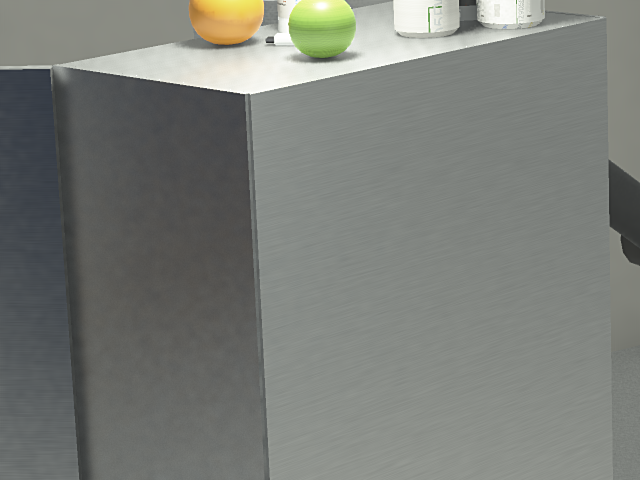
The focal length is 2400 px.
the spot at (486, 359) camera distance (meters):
2.35
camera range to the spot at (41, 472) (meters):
2.35
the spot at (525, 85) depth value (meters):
2.33
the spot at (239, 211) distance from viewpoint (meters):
2.11
